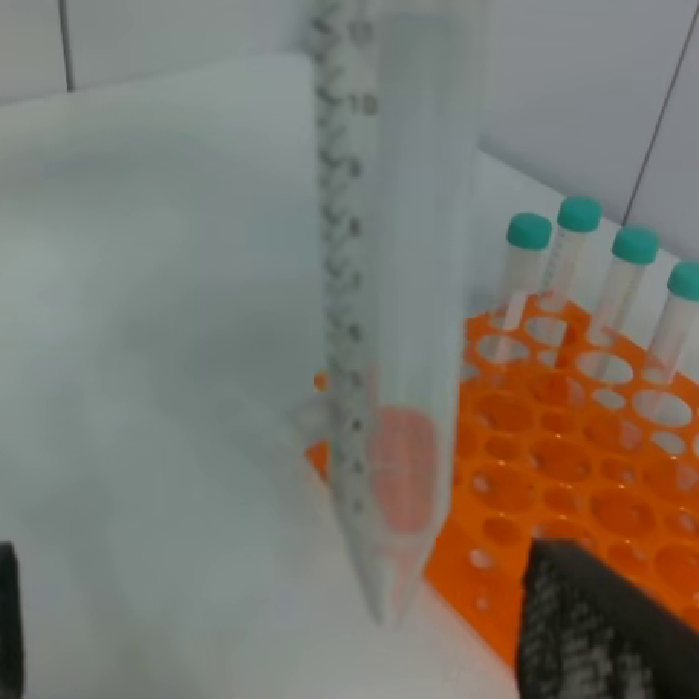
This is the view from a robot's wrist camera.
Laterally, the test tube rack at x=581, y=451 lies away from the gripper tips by 15.7 centimetres to the right.
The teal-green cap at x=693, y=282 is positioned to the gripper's right.
